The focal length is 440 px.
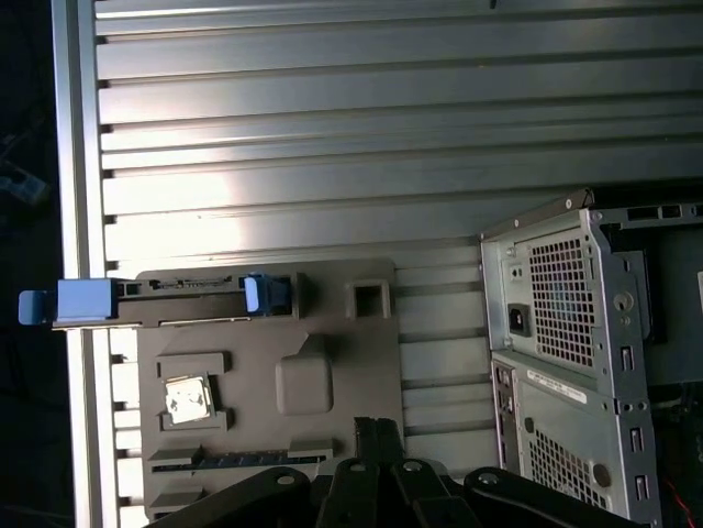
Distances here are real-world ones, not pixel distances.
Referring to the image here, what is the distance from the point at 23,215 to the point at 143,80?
1.03 m

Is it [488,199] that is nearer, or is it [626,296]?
[626,296]

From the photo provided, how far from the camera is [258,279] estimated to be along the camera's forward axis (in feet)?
0.69

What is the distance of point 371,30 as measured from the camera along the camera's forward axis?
384 millimetres

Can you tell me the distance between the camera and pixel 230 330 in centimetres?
36.3

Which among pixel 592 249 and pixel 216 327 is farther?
pixel 216 327

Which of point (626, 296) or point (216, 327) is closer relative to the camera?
point (626, 296)

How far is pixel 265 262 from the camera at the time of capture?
0.37 metres

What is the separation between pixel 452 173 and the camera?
0.38 m

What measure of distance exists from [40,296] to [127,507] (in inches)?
9.62

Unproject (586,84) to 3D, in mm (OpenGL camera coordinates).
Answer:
(211, 167, -387)

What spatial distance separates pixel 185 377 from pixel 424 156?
27.4cm

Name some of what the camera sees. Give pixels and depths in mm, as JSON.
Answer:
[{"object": "grey fixture plate", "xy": [247, 342], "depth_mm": 363}, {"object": "raised block", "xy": [304, 385], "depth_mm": 226}, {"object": "computer case", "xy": [571, 319], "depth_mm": 261}]

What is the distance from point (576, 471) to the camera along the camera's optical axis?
0.24 m

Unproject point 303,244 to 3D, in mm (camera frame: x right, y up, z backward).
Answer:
(-41, 21, -375)

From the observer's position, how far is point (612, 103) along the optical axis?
0.39m

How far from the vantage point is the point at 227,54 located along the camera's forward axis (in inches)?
14.95

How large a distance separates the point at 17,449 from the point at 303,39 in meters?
1.31
